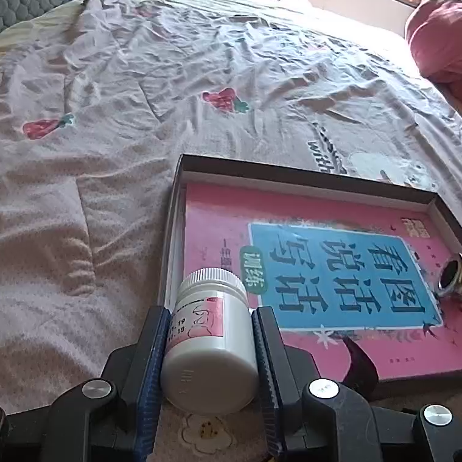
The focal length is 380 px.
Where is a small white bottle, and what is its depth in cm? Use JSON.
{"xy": [208, 375], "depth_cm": 9.2}
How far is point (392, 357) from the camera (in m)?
0.247
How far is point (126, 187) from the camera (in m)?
0.348
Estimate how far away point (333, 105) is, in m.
0.599
